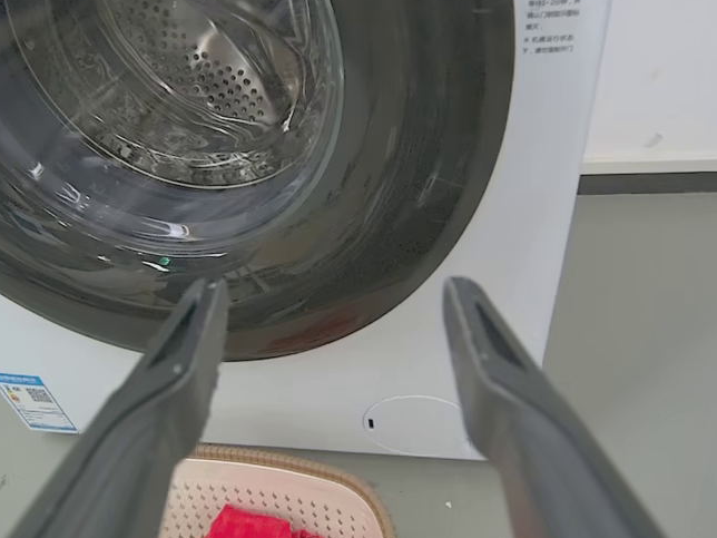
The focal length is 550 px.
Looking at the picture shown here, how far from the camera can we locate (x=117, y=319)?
1.577ft

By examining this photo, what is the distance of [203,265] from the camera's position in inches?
17.59

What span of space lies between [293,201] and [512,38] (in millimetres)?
191

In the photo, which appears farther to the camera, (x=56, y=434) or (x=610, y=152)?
(x=610, y=152)

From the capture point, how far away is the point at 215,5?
1.253ft

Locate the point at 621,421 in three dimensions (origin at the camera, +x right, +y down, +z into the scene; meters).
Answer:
(0.319, 0.185, 0.687)

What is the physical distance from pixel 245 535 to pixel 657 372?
1.827 ft

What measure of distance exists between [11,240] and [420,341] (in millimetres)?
370

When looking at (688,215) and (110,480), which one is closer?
(110,480)

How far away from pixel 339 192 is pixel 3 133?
0.938 feet

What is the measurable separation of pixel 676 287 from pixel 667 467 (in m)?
0.327

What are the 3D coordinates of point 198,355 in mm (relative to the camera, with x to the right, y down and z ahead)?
(-28, 15, 94)

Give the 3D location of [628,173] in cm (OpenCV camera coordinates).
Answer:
(50.5, -18.2, 105.8)

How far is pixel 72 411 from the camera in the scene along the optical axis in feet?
2.161

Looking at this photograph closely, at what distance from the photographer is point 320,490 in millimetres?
503

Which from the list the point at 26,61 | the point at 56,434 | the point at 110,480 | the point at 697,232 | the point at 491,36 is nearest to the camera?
the point at 110,480

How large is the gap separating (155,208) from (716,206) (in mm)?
985

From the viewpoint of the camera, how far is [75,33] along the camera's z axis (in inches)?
15.99

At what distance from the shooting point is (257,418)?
0.621m

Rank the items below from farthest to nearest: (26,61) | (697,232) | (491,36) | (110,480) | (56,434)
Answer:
1. (697,232)
2. (56,434)
3. (26,61)
4. (491,36)
5. (110,480)

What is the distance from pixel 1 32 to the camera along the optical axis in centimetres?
39.7

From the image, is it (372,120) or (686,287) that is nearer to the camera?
(372,120)

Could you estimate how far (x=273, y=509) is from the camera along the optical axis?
54.4 centimetres
